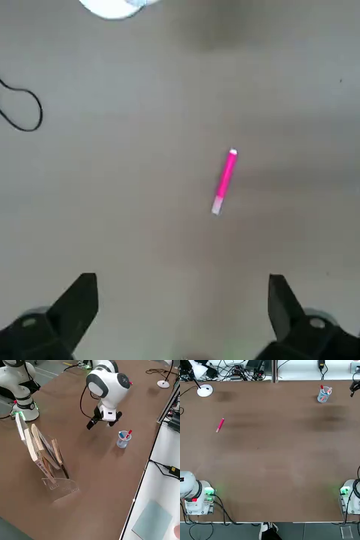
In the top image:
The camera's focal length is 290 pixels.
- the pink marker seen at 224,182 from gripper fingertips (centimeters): 42.3
